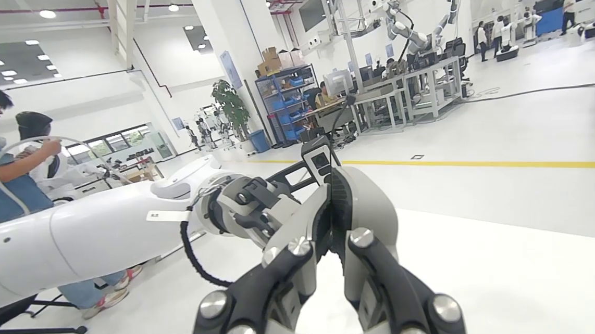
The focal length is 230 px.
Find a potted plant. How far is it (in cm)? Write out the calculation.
Location: (225, 95)
Edge pixels: (216, 81), (249, 135)
Apparent size = √((249 − 216)² + (135 − 81)²) = 63 px
Actual size ≈ 131.5 cm
Distance = focal length × actual size / apparent size = 230 × 131.5 / 63 = 480.1 cm
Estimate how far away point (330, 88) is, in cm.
401.7
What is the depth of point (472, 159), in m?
2.21
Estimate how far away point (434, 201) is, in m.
1.82
